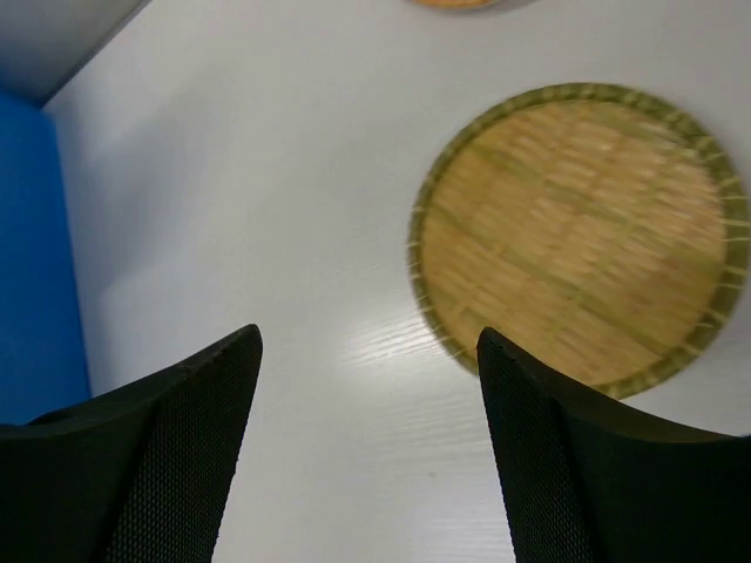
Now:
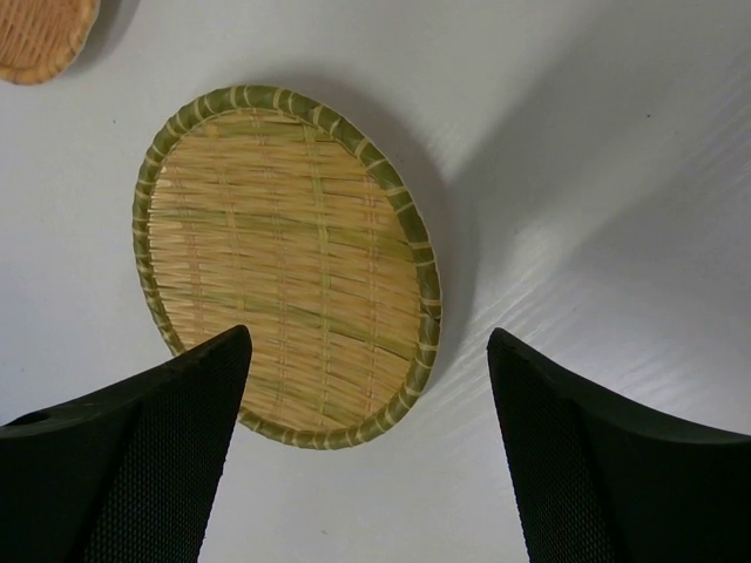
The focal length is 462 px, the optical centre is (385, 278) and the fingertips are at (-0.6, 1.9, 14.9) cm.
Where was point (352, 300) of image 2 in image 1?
[622, 290]
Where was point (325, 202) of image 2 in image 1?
[649, 207]
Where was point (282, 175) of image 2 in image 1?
[620, 170]
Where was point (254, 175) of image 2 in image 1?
[590, 159]
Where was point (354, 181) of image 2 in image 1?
[696, 202]
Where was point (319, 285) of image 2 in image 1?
[592, 266]
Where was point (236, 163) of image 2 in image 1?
[581, 143]
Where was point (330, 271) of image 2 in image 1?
[613, 260]
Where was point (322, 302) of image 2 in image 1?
[586, 280]
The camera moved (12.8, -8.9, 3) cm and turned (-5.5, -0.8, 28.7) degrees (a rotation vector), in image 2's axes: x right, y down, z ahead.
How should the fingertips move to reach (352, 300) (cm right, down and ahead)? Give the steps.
Same point in image 1: (622, 290)
Lens distortion: small
Without the rotation = (622, 290) rotated by (5.5, 0.8, -28.7) degrees = (598, 128)
Parallax in x = 598 - 352 = 246 px
Pixels from centre = 598 - 385 = 213 px
Depth = (focal length · move right - pixels from centre · move ahead) / parallax = (462 · 12.8 - 213 · 3) / 246 = (5913.6 - 639) / 246 = 5274.6 / 246 = 21.4 cm
Right of the camera = (x - centre x) · depth / focal length = (352 - 385) · 21.4 / 462 = -1.5 cm
Down from the camera = (y - centre y) · depth / focal length = (300 - 278) · 21.4 / 462 = 1.0 cm
Offset = (right, down, depth) - fingertips = (-1.5, 1.0, 21.4) - (-0.6, 1.9, 14.9) = (-0.9, -0.9, 6.5) cm
If I closed now, would that point be between the fingertips? no
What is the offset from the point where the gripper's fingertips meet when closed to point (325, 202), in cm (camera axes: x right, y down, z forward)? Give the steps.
Same point in image 1: (649, 207)
Lens distortion: small
Without the rotation = (649, 207) rotated by (5.5, 0.8, -28.7) degrees = (586, 36)
Parallax in x = 586 - 325 = 261 px
Pixels from centre = 586 - 385 = 201 px
Depth = (focal length · move right - pixels from centre · move ahead) / parallax = (462 · 12.8 - 201 · 3) / 261 = (5913.6 - 603) / 261 = 5310.6 / 261 = 20.3 cm
Right of the camera = (x - centre x) · depth / focal length = (325 - 385) · 20.3 / 462 = -2.6 cm
Down from the camera = (y - centre y) · depth / focal length = (202 - 278) · 20.3 / 462 = -3.3 cm
Offset = (right, down, depth) - fingertips = (-2.6, -3.3, 20.3) - (-0.6, 1.9, 14.9) = (-2.0, -5.2, 5.4) cm
If I closed now, would that point be between the fingertips? no
